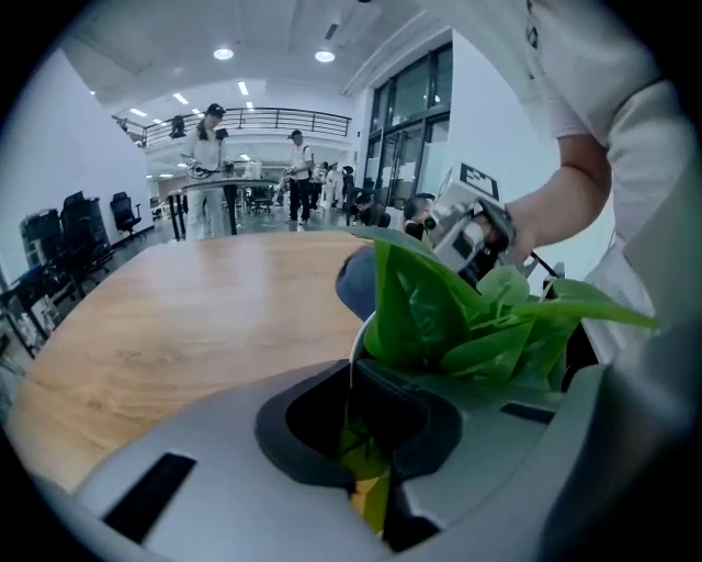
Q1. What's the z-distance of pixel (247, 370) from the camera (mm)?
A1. Somewhere near 164 mm.

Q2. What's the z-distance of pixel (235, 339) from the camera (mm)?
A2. Somewhere near 200 mm.

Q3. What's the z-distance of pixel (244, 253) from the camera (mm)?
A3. Somewhere near 478 mm.

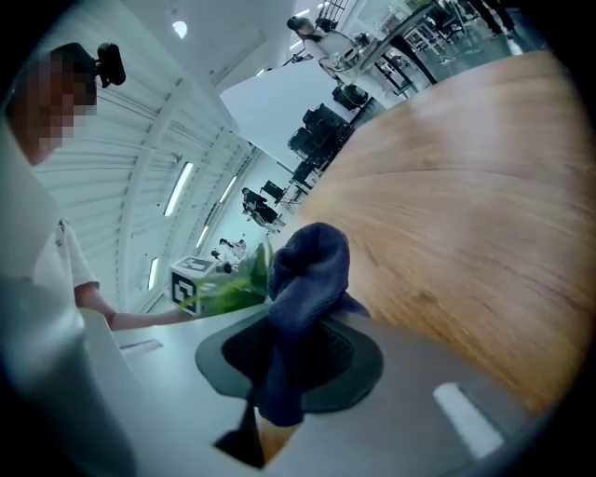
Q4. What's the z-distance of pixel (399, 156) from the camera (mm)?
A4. Somewhere near 267 mm.

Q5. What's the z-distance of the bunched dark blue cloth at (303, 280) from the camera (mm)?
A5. Somewhere near 86 mm.

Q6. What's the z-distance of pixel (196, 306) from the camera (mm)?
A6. Somewhere near 156 mm.

